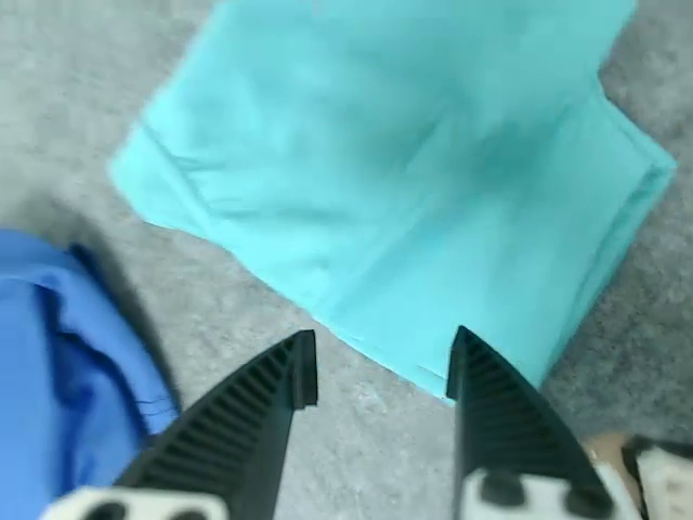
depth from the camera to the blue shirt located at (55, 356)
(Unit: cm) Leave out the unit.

24.0

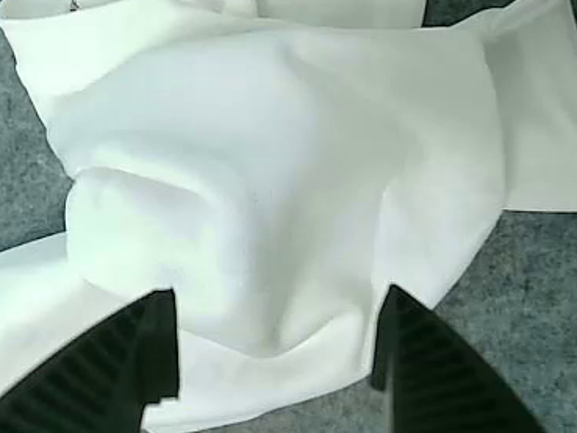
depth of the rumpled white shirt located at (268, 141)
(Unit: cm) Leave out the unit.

19.5

